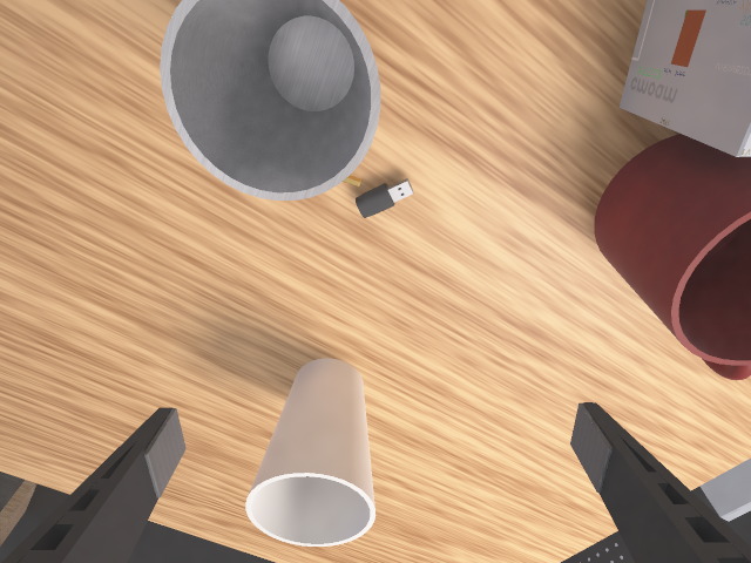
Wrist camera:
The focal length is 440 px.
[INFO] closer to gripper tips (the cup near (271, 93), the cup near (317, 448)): cup near (317, 448)
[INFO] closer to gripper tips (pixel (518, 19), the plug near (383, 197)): plug near (383, 197)
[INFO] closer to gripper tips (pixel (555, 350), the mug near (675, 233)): mug near (675, 233)
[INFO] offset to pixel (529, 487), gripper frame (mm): right by 139 / down by 245 / forward by 197
